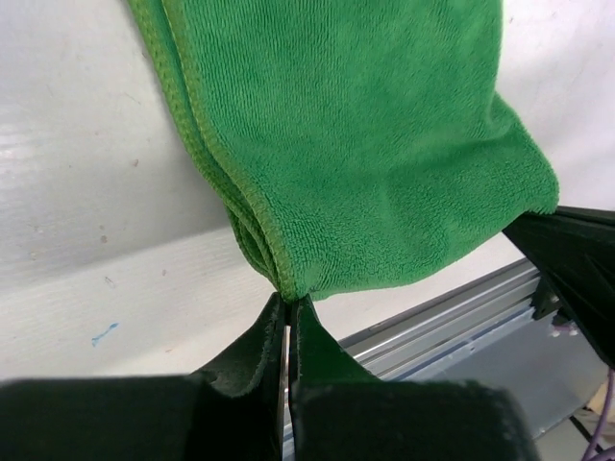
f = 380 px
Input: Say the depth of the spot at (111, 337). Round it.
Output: 0.18 m
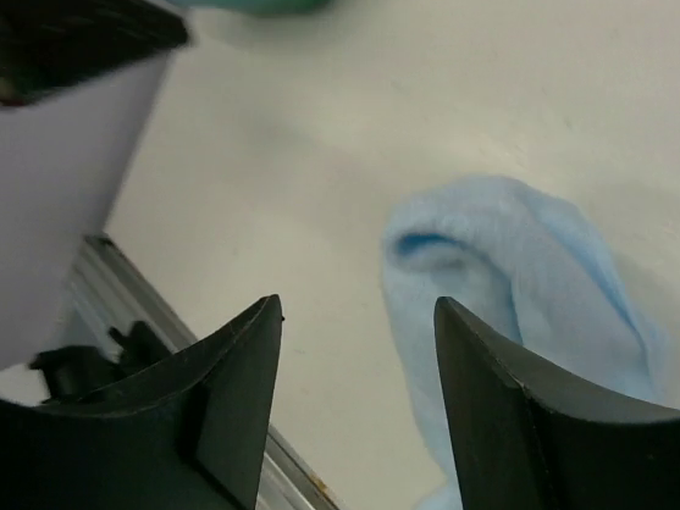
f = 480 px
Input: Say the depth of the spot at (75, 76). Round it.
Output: 0.22 m
